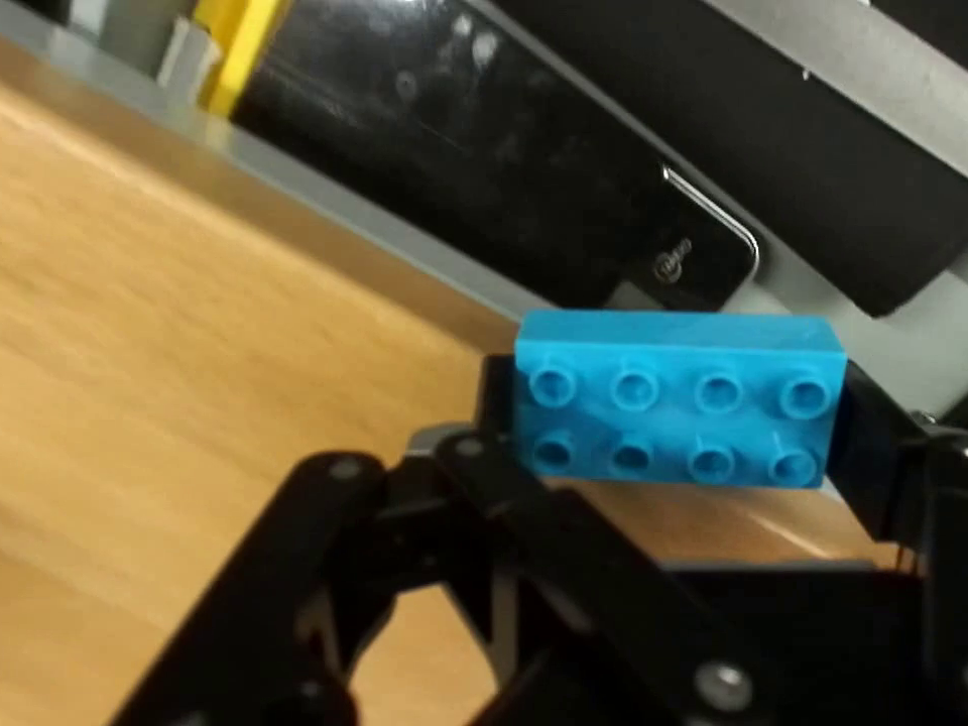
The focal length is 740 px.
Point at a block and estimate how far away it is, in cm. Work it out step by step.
Pixel: (681, 430)
Edge pixels: (675, 483), (682, 312)
Span in pixels = sqrt((682 - 675)^2 + (483 - 312)^2) = 171 px
Real span: about 3.6 cm
Distance from the camera = focal length * real span / span in pixels = 740 * 3.6 / 171 = 15.6 cm
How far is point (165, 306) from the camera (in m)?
0.190
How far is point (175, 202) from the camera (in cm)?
18.1
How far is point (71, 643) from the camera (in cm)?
23.4
